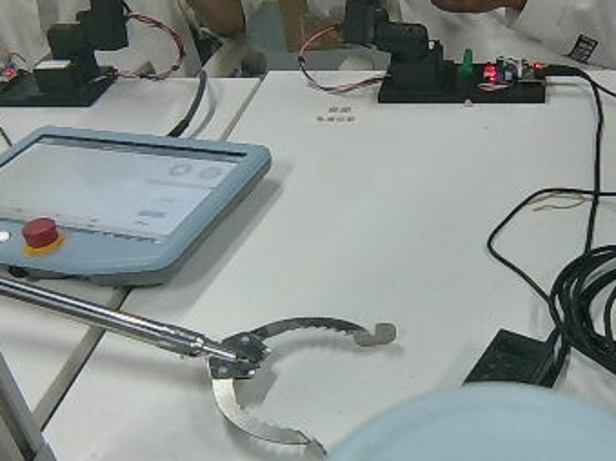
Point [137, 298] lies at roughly 76.1 cm from the camera.
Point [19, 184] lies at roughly 89.7 cm from the camera.
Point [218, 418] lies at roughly 63.2 cm from the camera.
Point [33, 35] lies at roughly 136.9 cm from the camera.
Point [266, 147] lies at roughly 87.8 cm from the camera.
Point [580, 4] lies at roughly 114.2 cm from the camera.
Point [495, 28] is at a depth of 118.5 cm.
